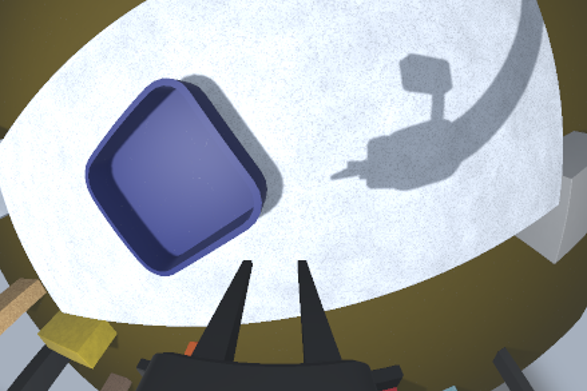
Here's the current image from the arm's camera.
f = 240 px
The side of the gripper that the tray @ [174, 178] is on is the left.
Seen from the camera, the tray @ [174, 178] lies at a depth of 0.278 m.
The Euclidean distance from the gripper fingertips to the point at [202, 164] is 0.176 m.
